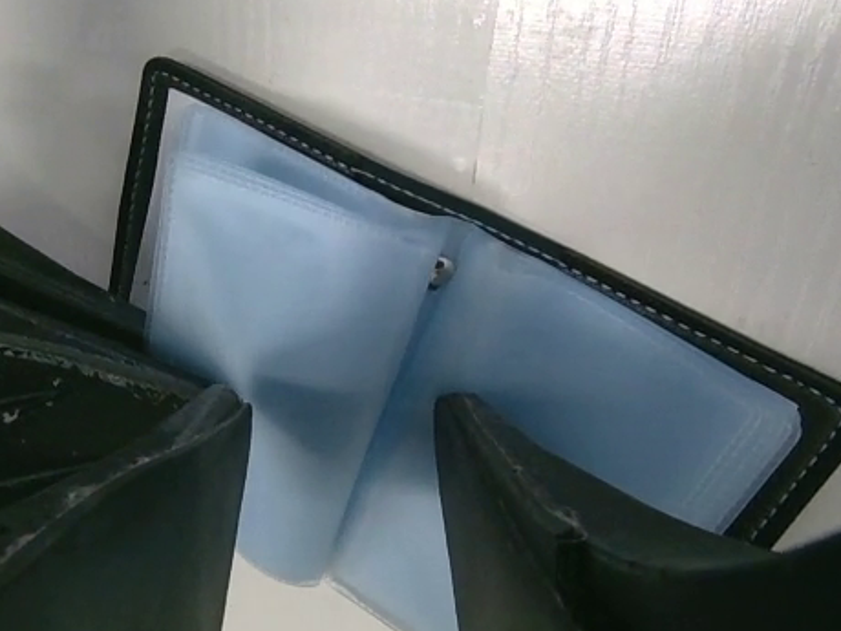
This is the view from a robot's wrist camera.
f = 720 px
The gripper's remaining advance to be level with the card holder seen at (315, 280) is 0.012 meters.
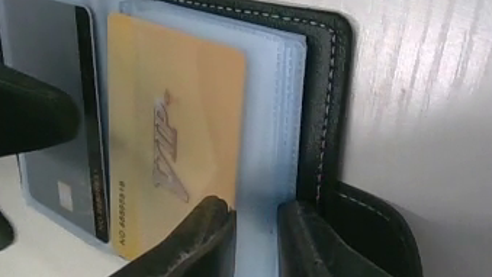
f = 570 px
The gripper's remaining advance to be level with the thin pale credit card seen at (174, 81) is 0.035 meters.
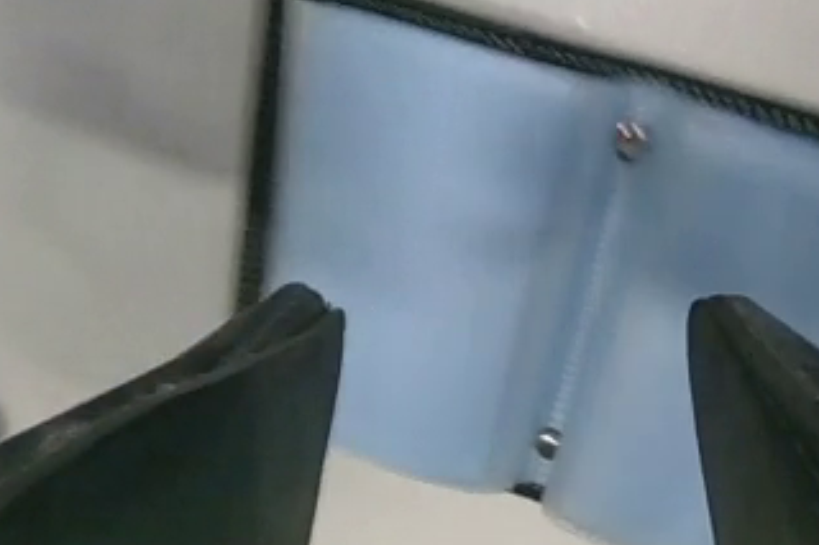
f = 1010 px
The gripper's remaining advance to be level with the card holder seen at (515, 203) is 0.046 meters.
